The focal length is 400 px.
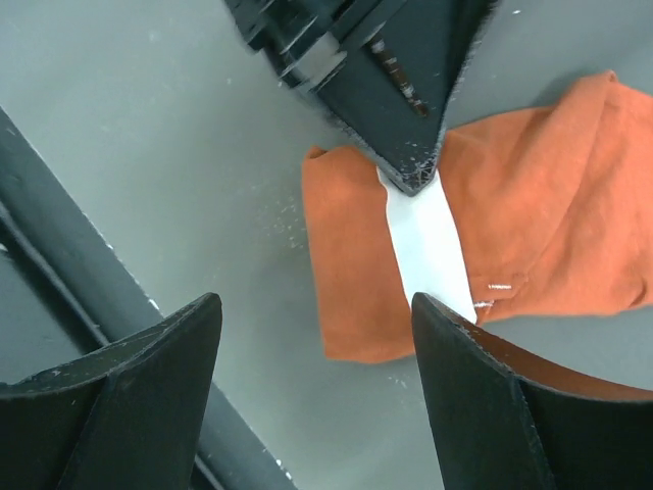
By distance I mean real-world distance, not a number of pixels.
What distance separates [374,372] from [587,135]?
0.14 m

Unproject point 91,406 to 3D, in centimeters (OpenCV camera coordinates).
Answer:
(-3.9, 2.6, 6.5)

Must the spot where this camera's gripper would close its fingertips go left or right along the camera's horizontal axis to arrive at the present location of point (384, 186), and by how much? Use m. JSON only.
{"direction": "right", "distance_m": 0.028}

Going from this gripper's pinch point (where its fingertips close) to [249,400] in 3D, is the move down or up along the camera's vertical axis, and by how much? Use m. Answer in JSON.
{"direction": "down", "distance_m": 0.051}

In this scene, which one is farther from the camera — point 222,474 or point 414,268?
point 222,474

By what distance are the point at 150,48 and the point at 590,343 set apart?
0.796 ft

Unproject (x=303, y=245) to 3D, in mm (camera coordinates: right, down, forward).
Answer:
(-10, -1, 183)

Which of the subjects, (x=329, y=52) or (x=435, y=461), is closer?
(x=329, y=52)

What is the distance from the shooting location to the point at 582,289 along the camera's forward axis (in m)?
0.17

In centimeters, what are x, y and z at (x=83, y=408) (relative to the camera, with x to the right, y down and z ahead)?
(-3.9, 2.5, 6.3)

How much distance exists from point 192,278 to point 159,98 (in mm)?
84

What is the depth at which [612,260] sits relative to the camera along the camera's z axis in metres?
0.17

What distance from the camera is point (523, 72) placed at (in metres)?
0.18

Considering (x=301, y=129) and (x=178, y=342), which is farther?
(x=301, y=129)

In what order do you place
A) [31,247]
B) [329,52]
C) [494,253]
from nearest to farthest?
[329,52] < [494,253] < [31,247]

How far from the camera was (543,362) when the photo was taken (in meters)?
0.09

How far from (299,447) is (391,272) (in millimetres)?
93

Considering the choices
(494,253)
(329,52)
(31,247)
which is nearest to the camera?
(329,52)

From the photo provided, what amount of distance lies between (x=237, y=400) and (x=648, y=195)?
204 millimetres

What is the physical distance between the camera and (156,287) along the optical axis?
0.607 ft

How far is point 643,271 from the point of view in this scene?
17.2cm

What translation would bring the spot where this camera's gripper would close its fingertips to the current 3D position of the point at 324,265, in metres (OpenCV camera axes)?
(0.003, -0.013, 0.024)

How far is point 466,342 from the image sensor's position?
9.8cm

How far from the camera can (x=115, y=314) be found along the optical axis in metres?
0.19

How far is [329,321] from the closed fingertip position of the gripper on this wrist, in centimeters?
2.9

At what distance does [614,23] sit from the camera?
0.18 metres

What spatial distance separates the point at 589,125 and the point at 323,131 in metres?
0.11
